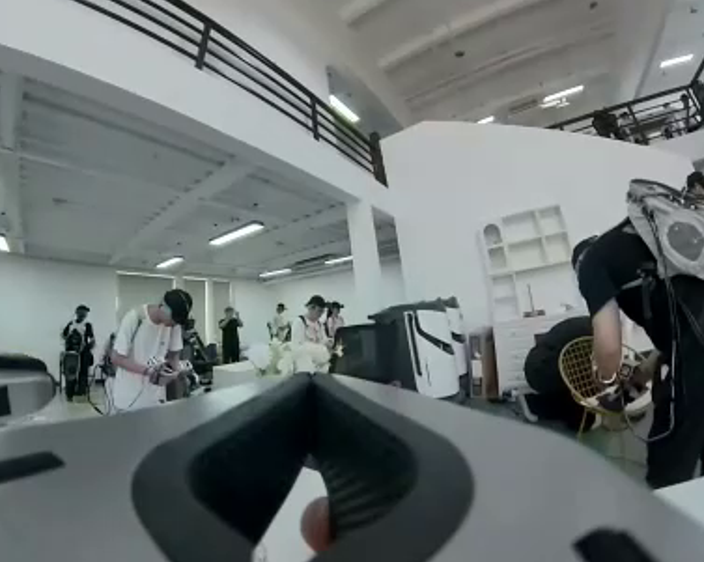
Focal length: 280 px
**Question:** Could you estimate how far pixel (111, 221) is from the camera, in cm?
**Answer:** 335.9 cm

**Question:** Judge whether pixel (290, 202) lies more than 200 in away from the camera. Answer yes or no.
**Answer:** No

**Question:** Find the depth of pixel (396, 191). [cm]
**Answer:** 426.1 cm

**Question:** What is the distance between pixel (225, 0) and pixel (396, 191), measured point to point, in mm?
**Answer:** 3589 mm

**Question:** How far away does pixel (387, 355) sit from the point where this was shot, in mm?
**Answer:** 1980 mm

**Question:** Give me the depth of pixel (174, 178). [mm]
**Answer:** 2642 mm

